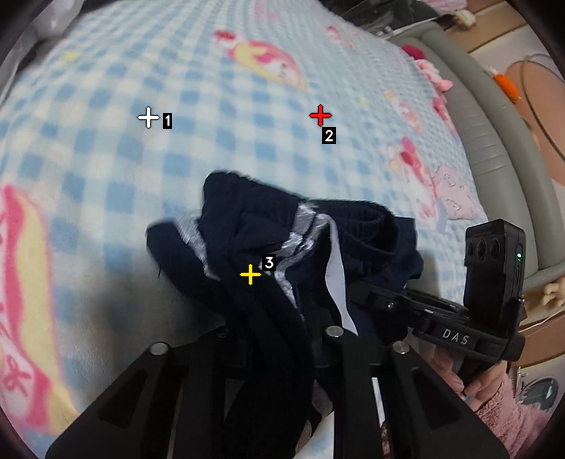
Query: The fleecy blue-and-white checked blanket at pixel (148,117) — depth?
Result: 98 mm
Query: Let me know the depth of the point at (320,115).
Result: 197 mm
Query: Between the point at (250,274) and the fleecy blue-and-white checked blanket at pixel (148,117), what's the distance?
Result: 108 mm
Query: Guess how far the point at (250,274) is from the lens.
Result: 97 mm
